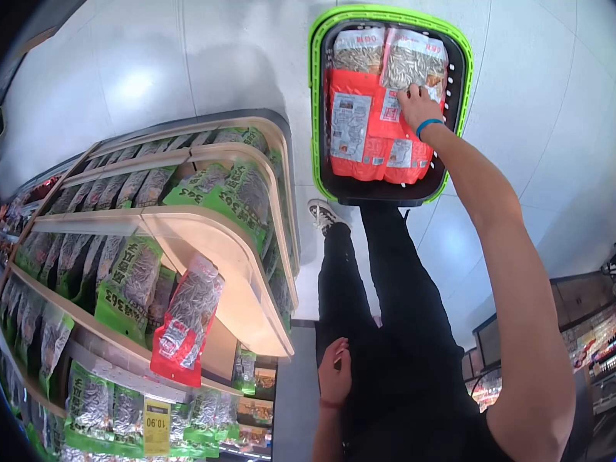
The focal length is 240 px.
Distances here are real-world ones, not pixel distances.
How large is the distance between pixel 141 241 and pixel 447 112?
81.1cm

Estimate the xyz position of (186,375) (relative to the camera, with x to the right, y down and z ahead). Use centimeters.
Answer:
(-28.5, 32.1, 41.4)

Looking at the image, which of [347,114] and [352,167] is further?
[352,167]

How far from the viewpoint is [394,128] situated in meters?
0.535

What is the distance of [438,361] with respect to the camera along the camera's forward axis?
393mm

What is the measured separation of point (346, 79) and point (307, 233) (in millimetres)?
1003

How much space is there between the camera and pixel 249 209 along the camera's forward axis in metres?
0.560

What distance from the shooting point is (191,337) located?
0.439 meters

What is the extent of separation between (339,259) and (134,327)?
0.765 m

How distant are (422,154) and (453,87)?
0.218 meters

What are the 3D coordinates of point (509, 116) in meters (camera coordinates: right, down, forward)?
(0.888, -0.530, 0.684)

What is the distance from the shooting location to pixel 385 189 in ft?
2.190

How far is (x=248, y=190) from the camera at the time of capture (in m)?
0.566

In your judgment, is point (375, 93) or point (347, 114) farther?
point (347, 114)

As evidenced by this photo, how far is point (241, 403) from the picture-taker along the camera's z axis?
1.858 m

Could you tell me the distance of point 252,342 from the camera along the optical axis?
40.82 inches

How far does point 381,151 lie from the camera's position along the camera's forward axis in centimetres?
58.2

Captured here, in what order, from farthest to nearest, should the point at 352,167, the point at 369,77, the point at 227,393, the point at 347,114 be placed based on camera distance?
the point at 227,393
the point at 352,167
the point at 347,114
the point at 369,77

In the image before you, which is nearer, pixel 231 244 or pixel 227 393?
pixel 231 244

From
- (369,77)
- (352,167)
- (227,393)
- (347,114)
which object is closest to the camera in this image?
(369,77)

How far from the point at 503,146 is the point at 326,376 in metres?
1.197

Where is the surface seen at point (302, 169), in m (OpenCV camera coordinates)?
(-0.032, -0.304, 1.162)

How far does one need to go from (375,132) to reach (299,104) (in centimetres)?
48.6
